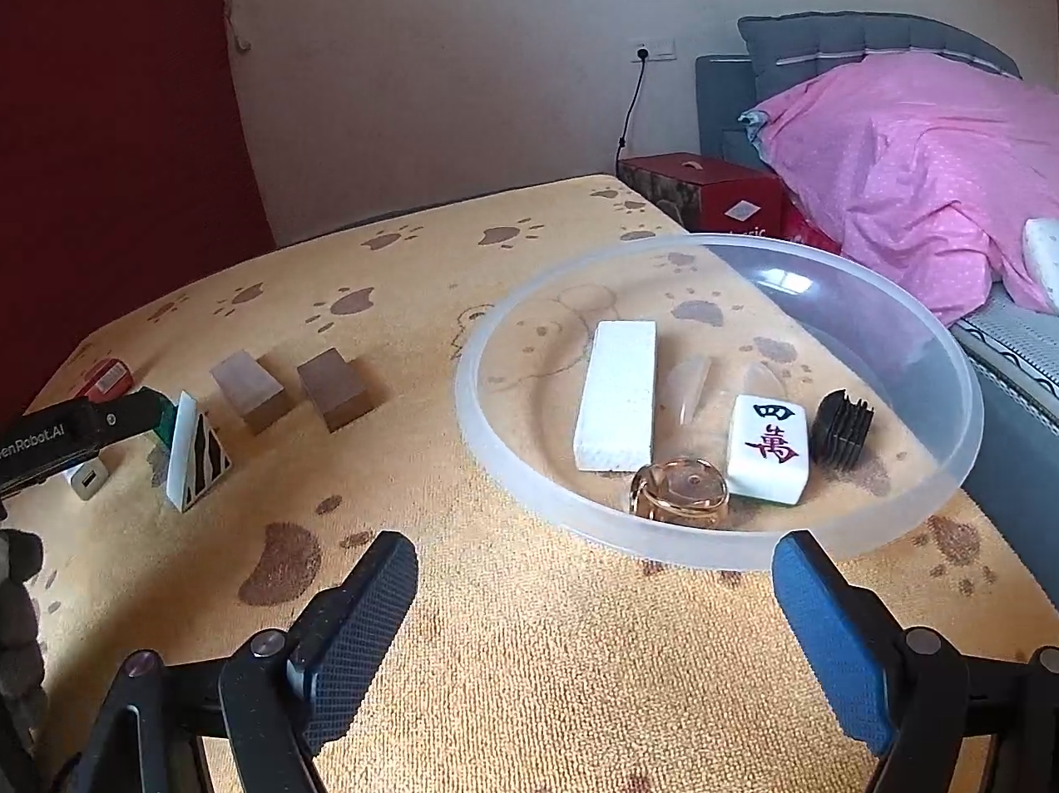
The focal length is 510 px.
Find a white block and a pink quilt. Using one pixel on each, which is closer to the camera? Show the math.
White block: at (616, 420), depth ~ 20.6 cm
Pink quilt: at (925, 161), depth ~ 85.1 cm
Compare the depths: 20.6 < 85.1
Closer to the camera: white block
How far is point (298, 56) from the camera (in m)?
1.166
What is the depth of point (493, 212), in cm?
49.3
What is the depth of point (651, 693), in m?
0.131
